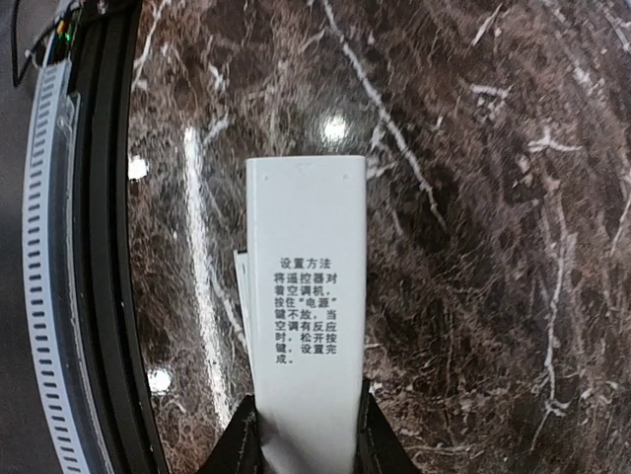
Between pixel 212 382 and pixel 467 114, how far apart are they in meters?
0.29

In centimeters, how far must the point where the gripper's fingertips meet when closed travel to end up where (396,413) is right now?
16.4

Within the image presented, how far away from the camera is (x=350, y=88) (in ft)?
0.82

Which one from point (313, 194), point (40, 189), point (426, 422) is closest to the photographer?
point (313, 194)

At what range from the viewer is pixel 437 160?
243 mm

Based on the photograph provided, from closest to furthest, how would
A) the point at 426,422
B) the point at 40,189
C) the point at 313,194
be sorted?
1. the point at 313,194
2. the point at 426,422
3. the point at 40,189

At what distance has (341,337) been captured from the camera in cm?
8.1

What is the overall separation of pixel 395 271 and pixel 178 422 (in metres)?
0.20

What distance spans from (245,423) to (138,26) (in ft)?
1.17

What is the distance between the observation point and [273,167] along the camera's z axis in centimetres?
7.9

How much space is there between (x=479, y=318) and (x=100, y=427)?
32.4cm

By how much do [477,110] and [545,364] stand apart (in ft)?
0.73

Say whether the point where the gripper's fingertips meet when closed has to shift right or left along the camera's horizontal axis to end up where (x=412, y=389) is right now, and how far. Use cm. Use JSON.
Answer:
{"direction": "right", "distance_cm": 7.8}

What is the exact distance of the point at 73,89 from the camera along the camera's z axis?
0.26m

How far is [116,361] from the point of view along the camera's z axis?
0.23m

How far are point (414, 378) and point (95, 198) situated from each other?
0.954 feet

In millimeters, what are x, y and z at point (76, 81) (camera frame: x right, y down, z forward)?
(-229, -156, 258)

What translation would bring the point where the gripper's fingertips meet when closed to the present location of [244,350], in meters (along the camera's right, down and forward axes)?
(-0.045, 0.028, 0.136)

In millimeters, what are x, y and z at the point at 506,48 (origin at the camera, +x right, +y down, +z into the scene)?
(195, -184, 255)

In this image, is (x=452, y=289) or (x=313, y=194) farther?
(x=452, y=289)

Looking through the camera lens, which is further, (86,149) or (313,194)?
(86,149)

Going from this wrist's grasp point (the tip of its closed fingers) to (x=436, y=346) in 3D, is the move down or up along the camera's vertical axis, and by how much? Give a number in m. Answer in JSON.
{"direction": "down", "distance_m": 0.027}

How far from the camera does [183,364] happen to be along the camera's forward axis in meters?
0.23

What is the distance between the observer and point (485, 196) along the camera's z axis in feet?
0.78

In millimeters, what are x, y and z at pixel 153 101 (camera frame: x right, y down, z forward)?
(-132, -117, 254)

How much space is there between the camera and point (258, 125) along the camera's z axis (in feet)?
0.82

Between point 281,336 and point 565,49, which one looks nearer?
point 281,336
